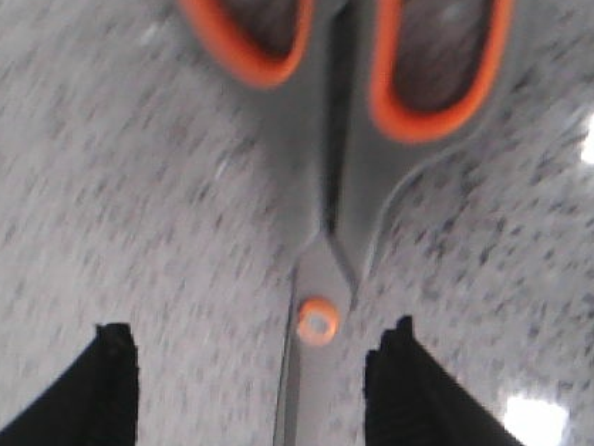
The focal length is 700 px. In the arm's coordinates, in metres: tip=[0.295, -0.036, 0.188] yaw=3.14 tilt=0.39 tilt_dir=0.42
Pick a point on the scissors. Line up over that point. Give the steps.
Scissors: at (347, 83)
Spot straight below the gripper: (336, 217)
Error right in the picture ≈ -0.002 m
Error up in the picture ≈ 0.031 m
Picture right, in the arm's axes = (cos(yaw), sin(yaw)) = (cos(3.14), sin(3.14)) = (-1.000, 0.002)
Picture up, in the arm's axes = (-sin(yaw), cos(yaw)) = (-0.002, -1.000)
Move = error right · picture right + error up · picture up = -0.002 · (-1.000, 0.002) + 0.031 · (-0.002, -1.000) = (0.002, -0.031) m
New position = tip + move = (0.295, -0.036) + (0.002, -0.031) = (0.297, -0.067) m
Distance to move = √(0.002² + (-0.031)²) = 0.031 m
Lined up to begin with (within 0.02 m)? 0.031 ≥ 0.02, so no
